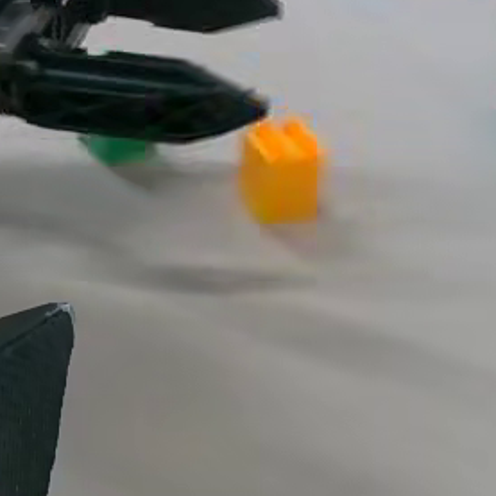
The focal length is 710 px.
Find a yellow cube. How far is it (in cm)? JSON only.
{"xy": [282, 167], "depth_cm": 31.8}
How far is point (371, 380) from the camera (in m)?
0.262
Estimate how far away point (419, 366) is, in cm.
27.1
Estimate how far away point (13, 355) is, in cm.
7.8
